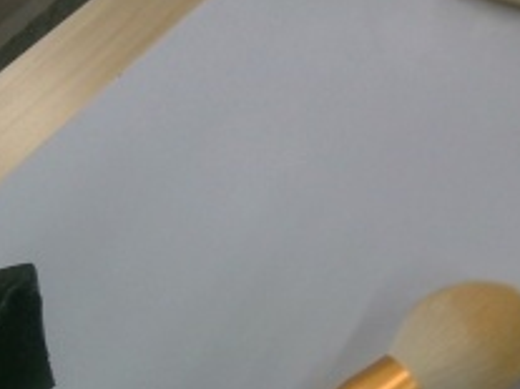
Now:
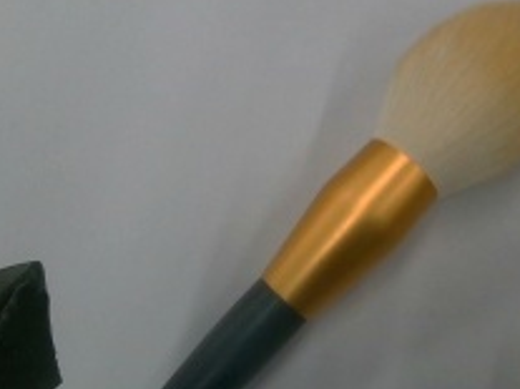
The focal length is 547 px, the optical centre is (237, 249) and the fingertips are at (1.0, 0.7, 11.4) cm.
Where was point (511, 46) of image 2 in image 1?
[488, 312]
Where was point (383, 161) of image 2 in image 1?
[391, 372]
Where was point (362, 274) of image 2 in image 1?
out of view
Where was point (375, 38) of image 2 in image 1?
[400, 286]
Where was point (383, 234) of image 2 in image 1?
out of view
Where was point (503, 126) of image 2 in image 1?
[479, 365]
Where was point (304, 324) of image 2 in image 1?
out of view
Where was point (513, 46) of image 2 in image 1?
[490, 313]
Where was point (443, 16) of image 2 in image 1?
[446, 283]
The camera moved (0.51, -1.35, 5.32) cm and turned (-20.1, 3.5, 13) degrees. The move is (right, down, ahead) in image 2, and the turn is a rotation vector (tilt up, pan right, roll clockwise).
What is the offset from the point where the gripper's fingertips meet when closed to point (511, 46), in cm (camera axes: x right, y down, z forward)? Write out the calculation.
In image 1: (488, 312)
Lens distortion: small
Corrected for the turn = (488, 312) rotated by (20.1, -3.5, -13) degrees = (443, 64)
Parallax in x = 443 - 511 = -68 px
Pixels from centre = 443 - 237 = 206 px
Depth = (focal length * move right - pixels from centre * move ahead) / parallax = (547 * 0.51 - 206 * 5.32) / (-68) = (278.97 - 1095.92) / (-68) = -816.95 / (-68) = 12.0 cm
Right of the camera = (x - centre x) * depth / focal length = (511 - 237) * 12.0 / 547 = 6.0 cm
Down from the camera = (y - centre y) * depth / focal length = (46 - 249) * 12.0 / 547 = -4.5 cm
From the fingertips = (right, down, depth) - fingertips = (6.0, -4.5, 12.0) - (1.0, 0.7, 11.4) = (5.0, -5.2, 0.6) cm
Between the fingers? no
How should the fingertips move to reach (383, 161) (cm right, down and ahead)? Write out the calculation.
In image 1: (391, 372)
Lens distortion: small
Corrected for the turn = (391, 372) rotated by (20.1, -3.5, -13) degrees = (356, 146)
Parallax in x = 356 - 383 = -27 px
Pixels from centre = 356 - 237 = 119 px
Depth = (focal length * move right - pixels from centre * move ahead) / parallax = (547 * 0.51 - 119 * 5.32) / (-27) = (278.97 - 633.08) / (-27) = -354.11 / (-27) = 13.1 cm
Right of the camera = (x - centre x) * depth / focal length = (383 - 237) * 13.1 / 547 = 3.5 cm
Down from the camera = (y - centre y) * depth / focal length = (161 - 249) * 13.1 / 547 = -2.1 cm
From the fingertips = (right, down, depth) - fingertips = (3.5, -2.1, 13.1) - (1.0, 0.7, 11.4) = (2.5, -2.8, 1.7) cm
Between the fingers? no
